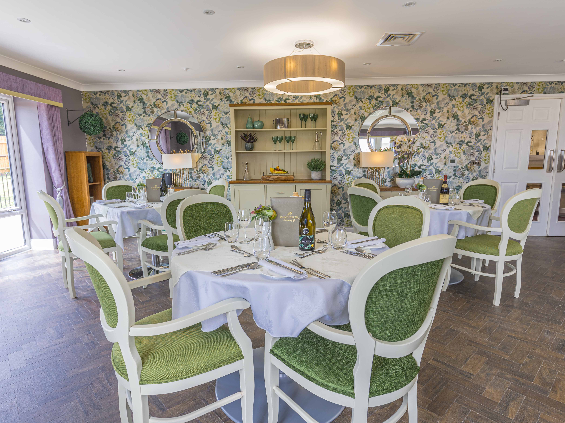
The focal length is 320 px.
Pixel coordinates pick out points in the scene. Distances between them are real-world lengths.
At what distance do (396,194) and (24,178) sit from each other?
19.6 ft

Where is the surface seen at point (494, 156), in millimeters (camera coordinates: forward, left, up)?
(5555, -3701, 951)

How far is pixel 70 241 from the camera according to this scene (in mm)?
1232

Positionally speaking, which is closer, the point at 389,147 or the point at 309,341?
the point at 309,341

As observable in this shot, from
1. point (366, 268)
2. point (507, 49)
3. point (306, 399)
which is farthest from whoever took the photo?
point (507, 49)

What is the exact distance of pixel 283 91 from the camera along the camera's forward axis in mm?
3229

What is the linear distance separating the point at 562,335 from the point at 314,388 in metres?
2.33

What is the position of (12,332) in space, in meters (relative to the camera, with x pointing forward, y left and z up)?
(2.48, 2.10, -0.95)

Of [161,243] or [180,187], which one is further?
[180,187]

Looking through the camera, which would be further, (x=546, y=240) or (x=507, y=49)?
(x=546, y=240)

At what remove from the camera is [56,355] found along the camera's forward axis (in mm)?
2178

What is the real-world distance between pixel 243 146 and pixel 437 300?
492 cm

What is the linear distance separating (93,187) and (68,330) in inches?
158

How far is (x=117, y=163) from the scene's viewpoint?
5973mm

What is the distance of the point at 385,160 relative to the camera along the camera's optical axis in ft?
17.6

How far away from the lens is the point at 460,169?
5.67 m

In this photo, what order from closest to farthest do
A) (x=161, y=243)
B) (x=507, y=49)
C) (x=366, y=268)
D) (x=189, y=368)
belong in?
(x=366, y=268), (x=189, y=368), (x=161, y=243), (x=507, y=49)

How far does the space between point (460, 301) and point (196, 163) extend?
4.65 metres

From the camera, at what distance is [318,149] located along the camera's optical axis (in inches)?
214

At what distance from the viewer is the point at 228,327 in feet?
4.94

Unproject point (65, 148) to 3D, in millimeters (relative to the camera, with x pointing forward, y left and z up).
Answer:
(5316, 3617, 1045)

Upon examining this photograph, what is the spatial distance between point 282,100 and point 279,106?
0.52 metres

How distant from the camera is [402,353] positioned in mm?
1143
